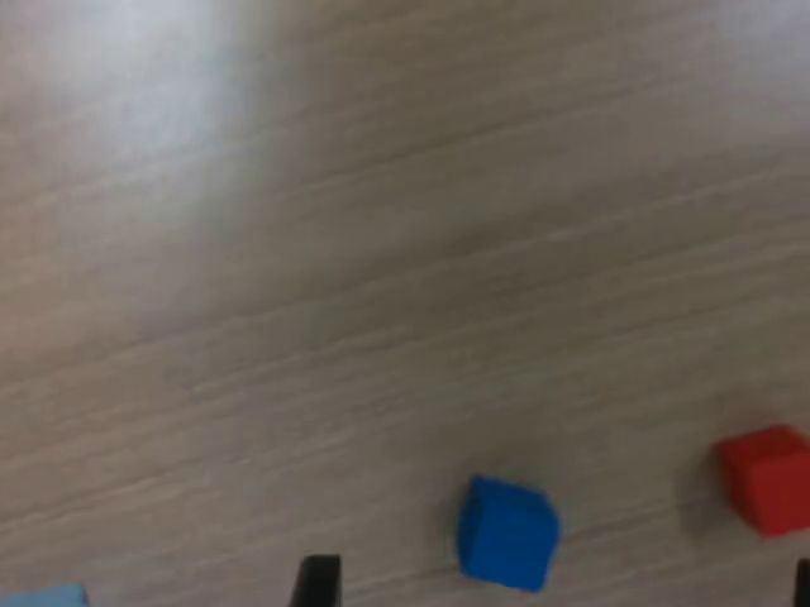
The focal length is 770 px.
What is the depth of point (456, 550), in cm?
27.0
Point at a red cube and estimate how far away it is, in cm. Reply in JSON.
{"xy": [766, 462], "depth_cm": 24.5}
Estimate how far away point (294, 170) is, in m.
0.255
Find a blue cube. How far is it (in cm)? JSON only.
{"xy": [510, 524], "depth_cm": 24.5}
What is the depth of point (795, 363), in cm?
26.5
